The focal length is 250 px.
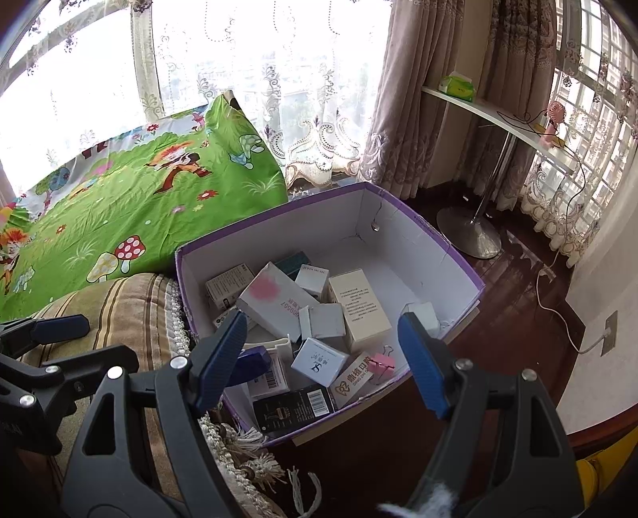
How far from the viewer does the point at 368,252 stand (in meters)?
0.424

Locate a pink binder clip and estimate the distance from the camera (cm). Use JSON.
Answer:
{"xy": [381, 363], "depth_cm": 25.6}

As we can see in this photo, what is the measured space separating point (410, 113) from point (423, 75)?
18.8 centimetres

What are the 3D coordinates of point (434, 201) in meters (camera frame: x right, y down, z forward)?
(0.680, -0.284, 1.379)

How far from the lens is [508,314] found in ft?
2.893

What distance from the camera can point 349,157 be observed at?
118.3 cm

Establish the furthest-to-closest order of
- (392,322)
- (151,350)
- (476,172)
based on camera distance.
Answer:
(476,172) → (392,322) → (151,350)

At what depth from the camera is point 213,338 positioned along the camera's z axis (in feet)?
0.286

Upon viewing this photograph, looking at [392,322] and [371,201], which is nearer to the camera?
[392,322]

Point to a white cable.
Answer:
[564,320]

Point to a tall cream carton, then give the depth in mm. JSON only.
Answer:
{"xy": [361, 307], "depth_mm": 293}

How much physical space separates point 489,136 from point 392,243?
1.320 meters

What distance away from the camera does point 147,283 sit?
21.5 cm

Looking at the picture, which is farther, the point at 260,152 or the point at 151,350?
the point at 260,152

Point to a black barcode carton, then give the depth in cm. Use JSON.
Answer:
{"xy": [295, 405], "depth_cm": 21.1}

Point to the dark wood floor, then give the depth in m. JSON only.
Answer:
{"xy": [510, 319], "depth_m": 0.864}

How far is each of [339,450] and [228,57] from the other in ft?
4.261

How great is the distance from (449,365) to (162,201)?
0.438 meters

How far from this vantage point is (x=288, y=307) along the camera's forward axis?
295 millimetres

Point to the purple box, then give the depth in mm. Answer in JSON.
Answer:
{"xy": [459, 259], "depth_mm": 273}

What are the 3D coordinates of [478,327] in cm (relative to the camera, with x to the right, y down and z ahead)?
(65.6, 34.1, 85.0)

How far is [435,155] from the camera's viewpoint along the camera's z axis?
1.199m

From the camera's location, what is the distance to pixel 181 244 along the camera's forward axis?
27.9 cm
